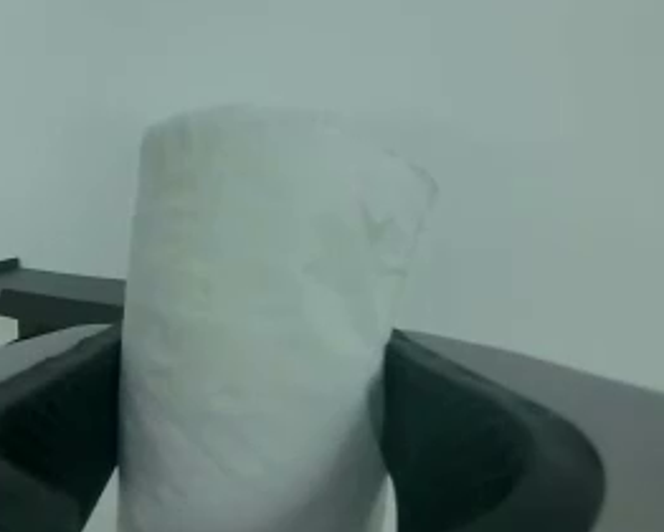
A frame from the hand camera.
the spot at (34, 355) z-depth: 81mm
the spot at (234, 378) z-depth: 98mm
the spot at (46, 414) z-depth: 73mm
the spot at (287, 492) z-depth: 105mm
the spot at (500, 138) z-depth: 314mm
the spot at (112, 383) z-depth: 104mm
